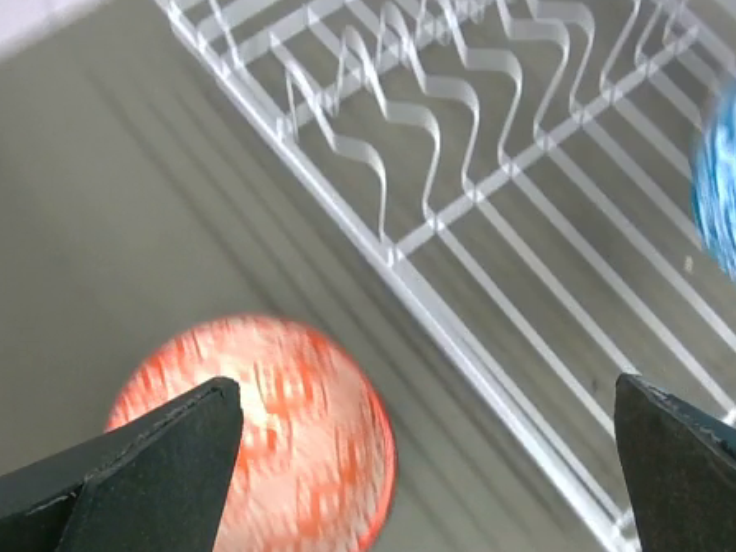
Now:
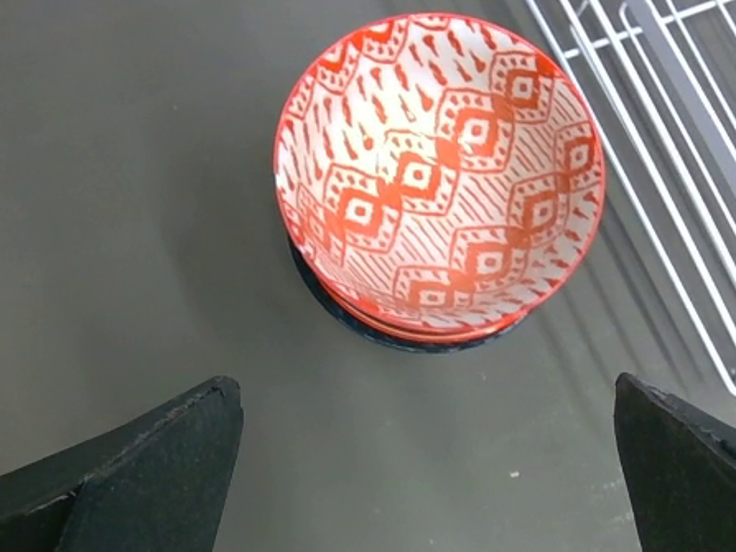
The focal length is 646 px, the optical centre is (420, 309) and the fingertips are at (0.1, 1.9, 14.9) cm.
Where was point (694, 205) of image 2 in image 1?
[538, 355]
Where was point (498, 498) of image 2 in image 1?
out of view
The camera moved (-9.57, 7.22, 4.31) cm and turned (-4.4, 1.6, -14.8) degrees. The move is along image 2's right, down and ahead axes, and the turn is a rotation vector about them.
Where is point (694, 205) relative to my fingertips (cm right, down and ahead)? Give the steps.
In image 1: (538, 355)
Lens distortion: small
Without the rotation = (538, 355) rotated by (4.4, -1.6, 14.8) degrees = (510, 332)
Shift in x = 510 - 694 = -184 px
Pixels from centre = 510 - 420 = 90 px
Depth = (focal length * move right - pixels from centre * move ahead) / shift = (646 * (-9.57) - 90 * 4.31) / (-184) = (-6182.22 - 387.9) / (-184) = -6570.12 / (-184) = 35.7 cm
Right of the camera: about 15.3 cm
Down from the camera: about -5.8 cm
Offset = (right, down, depth) - fingertips = (15.3, -5.8, 35.7) - (0.1, 1.9, 14.9) = (15.2, -7.7, 20.8) cm
Between the fingers? no
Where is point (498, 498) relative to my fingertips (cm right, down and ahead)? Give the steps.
In image 1: out of view, so can't triangulate
Estimated depth: about 30.7 cm
Right of the camera = (x - centre x) * depth / focal length = (498 - 420) * 30.7 / 646 = 3.7 cm
Down from the camera = (y - centre y) * depth / focal length = (498 - 309) * 30.7 / 646 = 9.0 cm
Offset = (right, down, depth) - fingertips = (3.7, 9.0, 30.7) - (0.1, 1.9, 14.9) = (3.6, 7.1, 15.8) cm
Between the fingers? no
